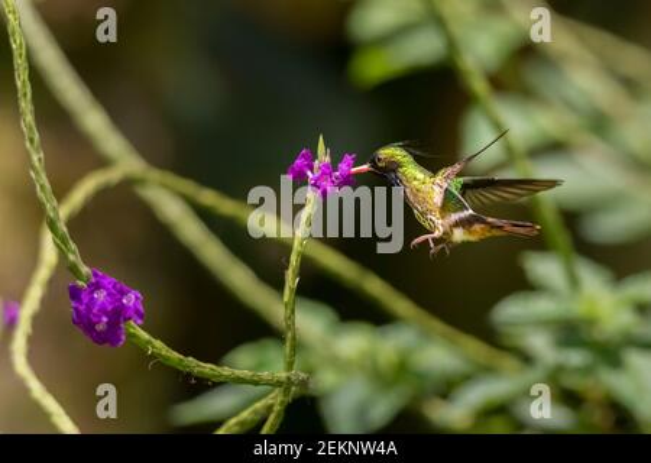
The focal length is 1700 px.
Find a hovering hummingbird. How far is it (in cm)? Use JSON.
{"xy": [453, 197], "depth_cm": 63.8}
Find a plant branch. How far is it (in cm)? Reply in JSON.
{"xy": [291, 301], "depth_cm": 58.8}
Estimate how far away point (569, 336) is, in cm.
91.9
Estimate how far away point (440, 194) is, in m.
0.635
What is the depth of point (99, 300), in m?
0.556
